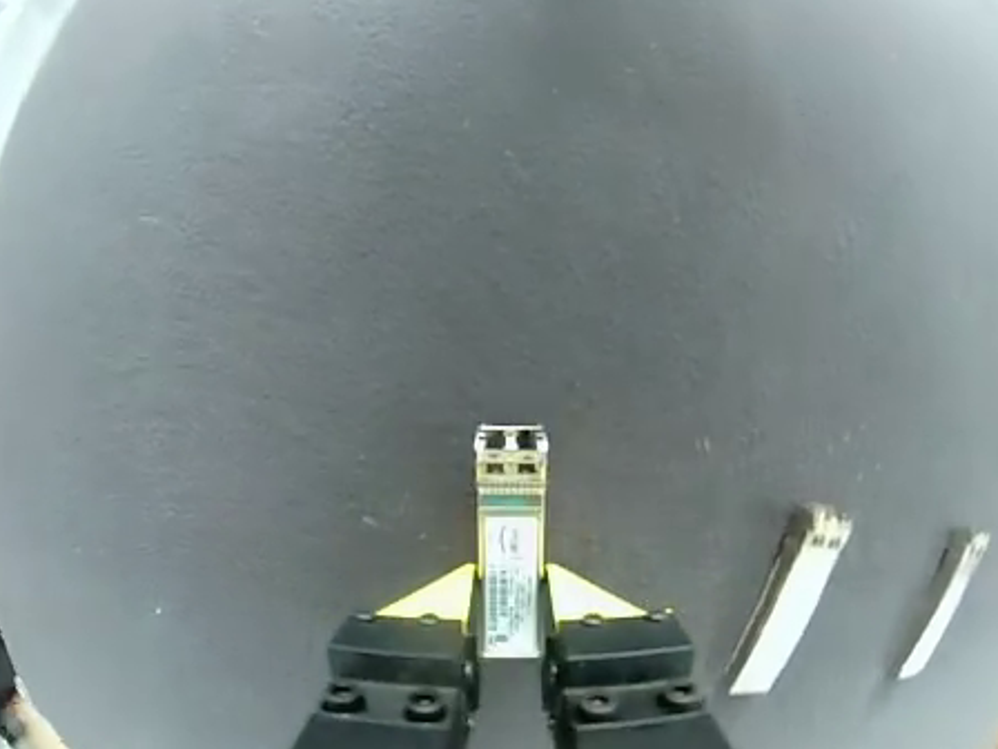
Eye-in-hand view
Q1. How wide does the module measure in millimeters?
A1. 15 millimeters

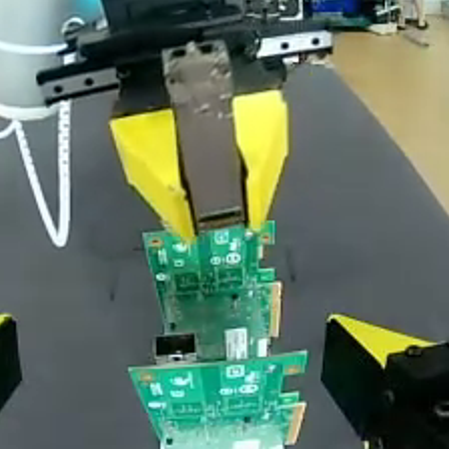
Q2. How wide does the optical module measure in millimeters?
A2. 14 millimeters

